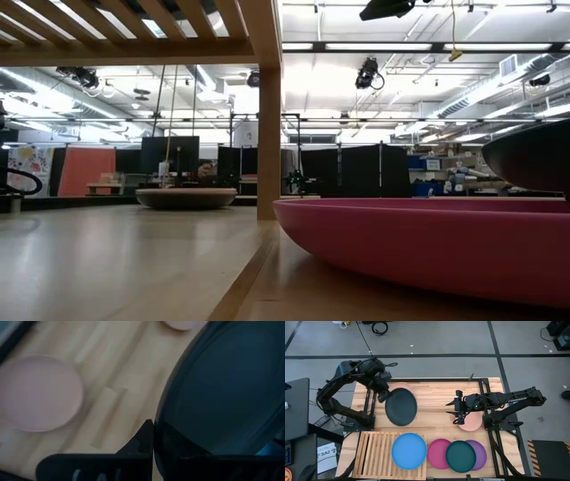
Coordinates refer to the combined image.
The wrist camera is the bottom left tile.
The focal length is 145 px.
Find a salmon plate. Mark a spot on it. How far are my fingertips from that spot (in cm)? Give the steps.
Where the fingertips would meet: at (156, 427), depth ≈ 11.0 cm
Salmon plate: at (38, 391), depth ≈ 38.5 cm
Forward = object depth − fingertip depth = 38.5 − 11.0 = 27.5 cm
Right of the fingertips ≈ -29.4 cm
Down from the fingertips ≈ -4.7 cm
Straight-line distance = √(forward² + right² + down²) = √(27.5² + (-29.4)² + (-4.7)²) = 40.5 cm
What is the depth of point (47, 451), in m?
0.378
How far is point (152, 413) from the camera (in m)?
0.484
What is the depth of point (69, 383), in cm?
41.2
